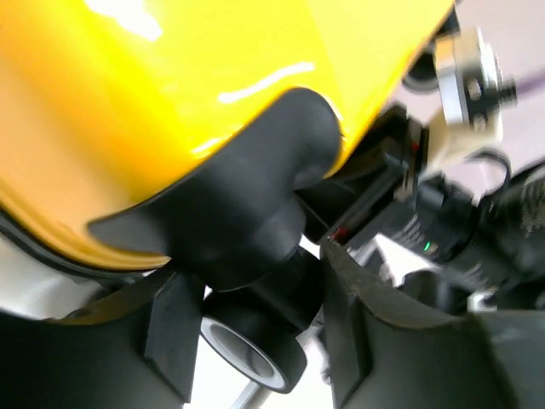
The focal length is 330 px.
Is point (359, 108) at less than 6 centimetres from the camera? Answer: no
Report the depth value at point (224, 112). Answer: 8.5 centimetres
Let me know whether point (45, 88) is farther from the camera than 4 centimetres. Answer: yes
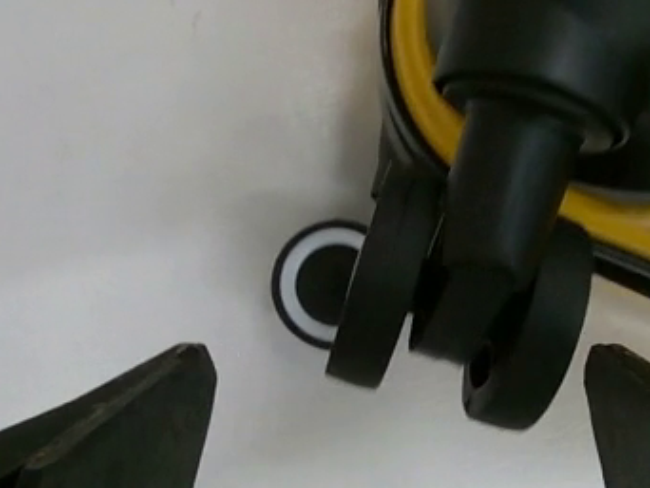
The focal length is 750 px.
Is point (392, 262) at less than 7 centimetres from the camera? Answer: no
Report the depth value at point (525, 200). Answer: 15.3 centimetres
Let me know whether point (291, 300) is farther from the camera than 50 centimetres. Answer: no
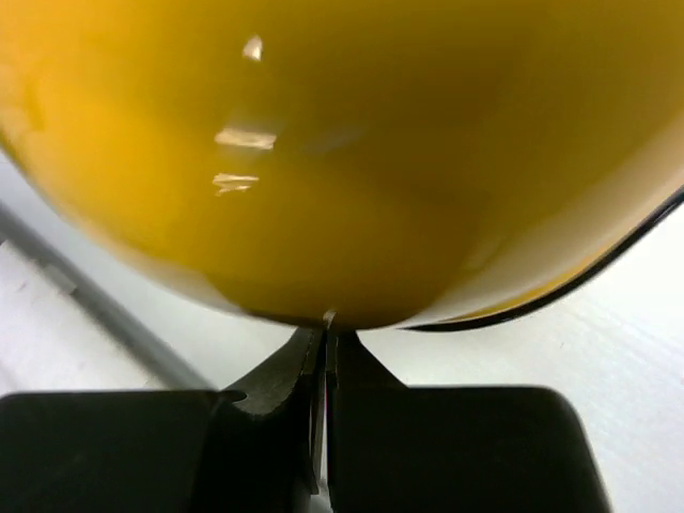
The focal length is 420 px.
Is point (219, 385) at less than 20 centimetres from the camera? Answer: no
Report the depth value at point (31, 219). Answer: 36.5 centimetres
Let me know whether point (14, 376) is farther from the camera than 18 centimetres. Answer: yes
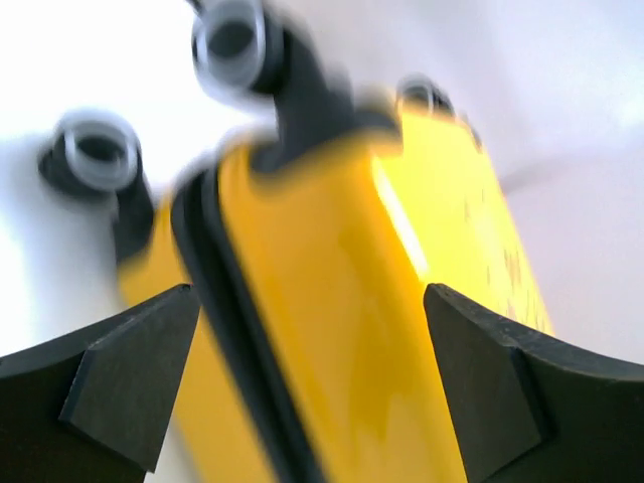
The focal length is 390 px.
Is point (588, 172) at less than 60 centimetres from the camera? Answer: no
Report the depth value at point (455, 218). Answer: 27.1 centimetres
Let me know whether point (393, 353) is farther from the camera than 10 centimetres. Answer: yes
